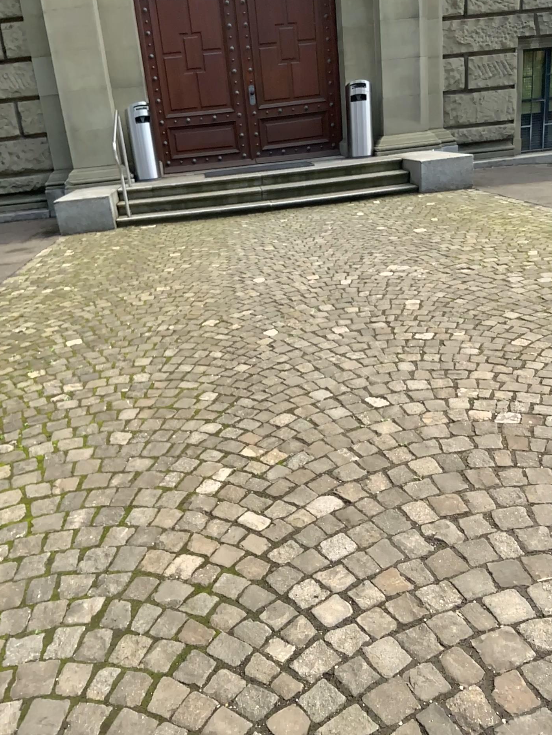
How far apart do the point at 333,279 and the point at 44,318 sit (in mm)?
2055

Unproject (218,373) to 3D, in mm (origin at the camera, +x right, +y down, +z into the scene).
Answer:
(-289, 33, 3158)

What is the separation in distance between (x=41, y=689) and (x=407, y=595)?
0.94 m

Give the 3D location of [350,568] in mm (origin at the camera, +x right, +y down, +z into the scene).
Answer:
(211, 567, 1787)

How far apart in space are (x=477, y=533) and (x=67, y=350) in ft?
8.67

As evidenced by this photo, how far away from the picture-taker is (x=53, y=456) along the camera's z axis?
255 centimetres

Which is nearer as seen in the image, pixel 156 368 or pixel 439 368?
pixel 439 368

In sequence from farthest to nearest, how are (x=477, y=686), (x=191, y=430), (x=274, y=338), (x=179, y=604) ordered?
(x=274, y=338)
(x=191, y=430)
(x=179, y=604)
(x=477, y=686)

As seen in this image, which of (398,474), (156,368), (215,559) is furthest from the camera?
(156,368)

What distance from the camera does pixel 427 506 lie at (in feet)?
6.63

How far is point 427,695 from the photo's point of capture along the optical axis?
1406 mm

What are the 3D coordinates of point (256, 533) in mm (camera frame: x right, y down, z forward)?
(-61, 516, 1973)

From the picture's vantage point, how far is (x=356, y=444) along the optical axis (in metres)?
2.41

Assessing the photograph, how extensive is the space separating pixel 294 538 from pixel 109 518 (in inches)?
25.4

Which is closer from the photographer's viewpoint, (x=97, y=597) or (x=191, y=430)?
(x=97, y=597)

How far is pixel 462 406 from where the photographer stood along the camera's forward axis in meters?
2.61

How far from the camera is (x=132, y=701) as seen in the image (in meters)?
1.45

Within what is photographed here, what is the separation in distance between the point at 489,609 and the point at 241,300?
2960mm

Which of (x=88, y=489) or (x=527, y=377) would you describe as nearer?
(x=88, y=489)

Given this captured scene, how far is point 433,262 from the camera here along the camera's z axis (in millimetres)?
4743

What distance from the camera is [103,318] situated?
13.9 ft

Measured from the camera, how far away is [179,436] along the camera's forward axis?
8.57 ft

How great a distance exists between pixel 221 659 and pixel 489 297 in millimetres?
2976
